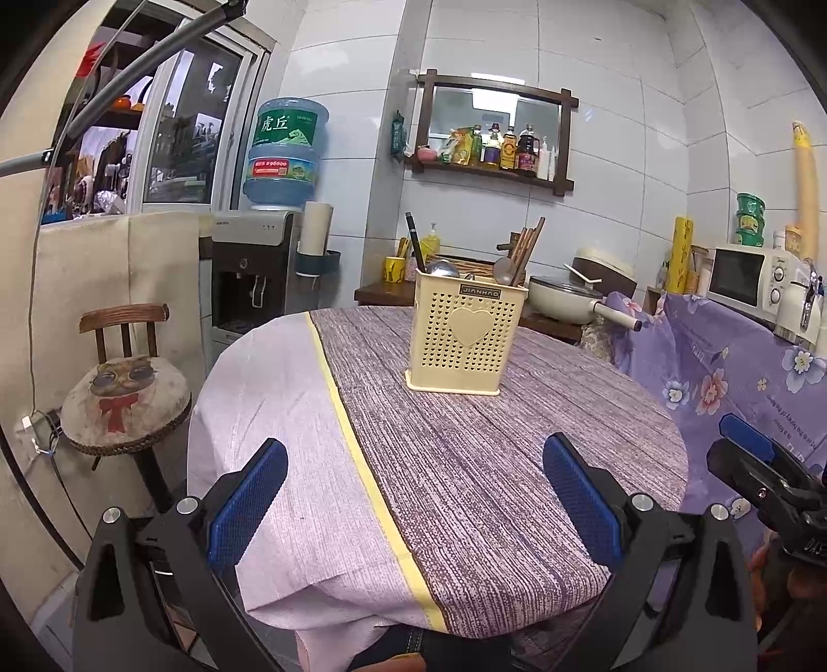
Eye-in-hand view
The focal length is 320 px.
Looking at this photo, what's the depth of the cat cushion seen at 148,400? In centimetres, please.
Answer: 43cm.
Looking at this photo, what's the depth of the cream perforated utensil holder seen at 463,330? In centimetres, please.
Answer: 40cm.
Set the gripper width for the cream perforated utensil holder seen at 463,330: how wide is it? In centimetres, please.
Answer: 13cm.
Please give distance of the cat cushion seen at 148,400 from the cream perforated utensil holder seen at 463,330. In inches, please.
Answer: 22in.
